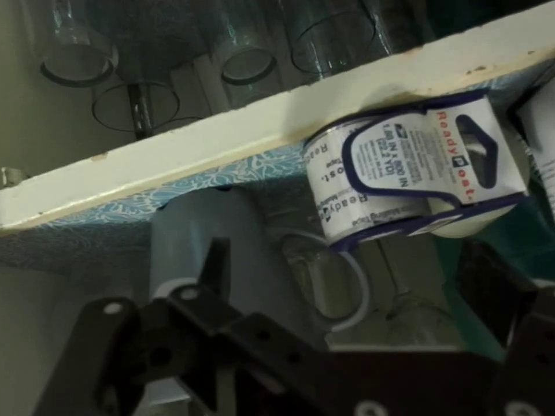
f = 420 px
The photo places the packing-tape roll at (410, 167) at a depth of 7.0 inches.
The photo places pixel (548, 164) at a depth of 8.3 inches.
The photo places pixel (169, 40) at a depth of 20.7 inches.
